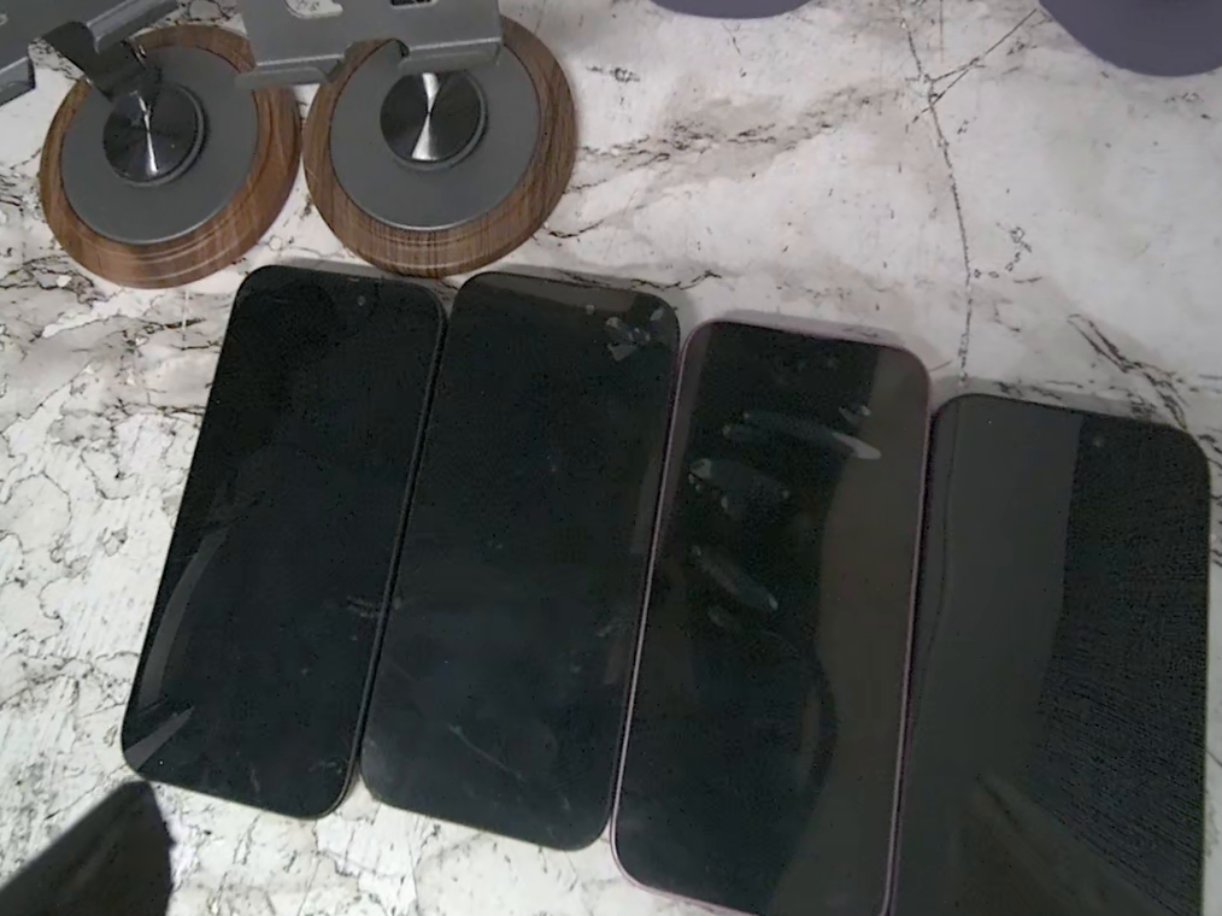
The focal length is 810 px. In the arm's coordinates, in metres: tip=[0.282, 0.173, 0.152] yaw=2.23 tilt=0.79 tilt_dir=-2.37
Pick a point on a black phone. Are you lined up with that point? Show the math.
Black phone: at (535, 498)
Going straight down, the gripper lands at: (597, 729)
Gap right in the image ~ -0.017 m
Gap up in the image ~ 0.058 m
Image right, in the arm's axes = (cos(yaw), sin(yaw)) = (cos(2.23), sin(2.23)) = (-0.612, 0.790)
Image up, in the arm's axes = (-sin(yaw), cos(yaw)) = (-0.790, -0.612)
Move = gap right * image right + gap up * image up = -0.017 * (-0.612, 0.790) + 0.058 * (-0.790, -0.612) = (-0.035, -0.049) m
New position = tip + move = (0.282, 0.173) + (-0.035, -0.049) = (0.247, 0.124) m
Distance to move = sqrt((-0.035)**2 + (-0.049)**2) = 0.060 m
Lined up (within 0.02 m)? 0.060 >= 0.02, so no
